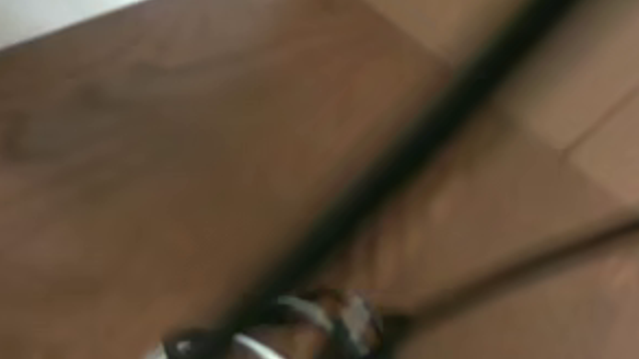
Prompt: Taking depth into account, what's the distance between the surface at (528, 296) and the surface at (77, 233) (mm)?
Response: Around 413 mm.

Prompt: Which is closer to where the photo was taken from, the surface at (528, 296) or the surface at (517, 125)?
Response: The surface at (528, 296).

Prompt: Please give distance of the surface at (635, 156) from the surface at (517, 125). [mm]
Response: Around 125 mm.

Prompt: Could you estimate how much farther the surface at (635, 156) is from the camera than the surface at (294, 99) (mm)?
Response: Around 155 mm.

